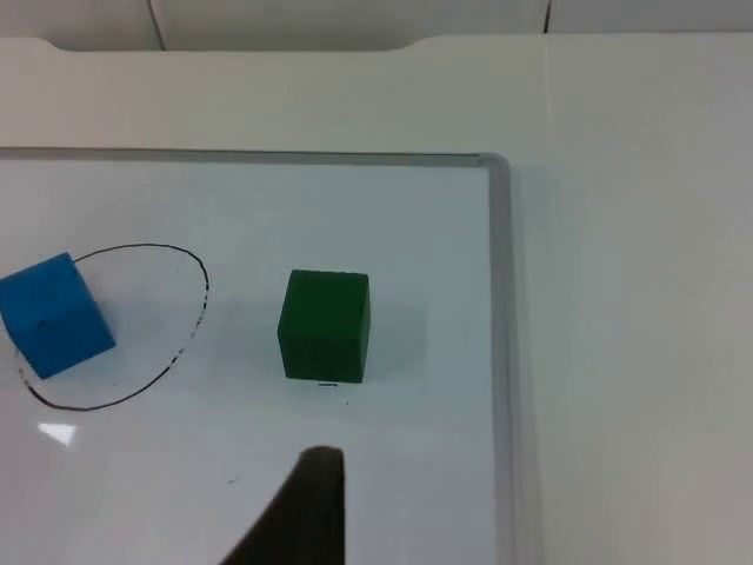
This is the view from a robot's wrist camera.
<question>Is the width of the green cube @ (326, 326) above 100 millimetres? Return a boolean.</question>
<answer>false</answer>
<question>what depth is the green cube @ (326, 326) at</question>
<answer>412 millimetres</answer>
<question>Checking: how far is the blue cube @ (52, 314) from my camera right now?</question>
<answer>430 millimetres</answer>
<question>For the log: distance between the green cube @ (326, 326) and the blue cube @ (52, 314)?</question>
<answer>165 millimetres</answer>
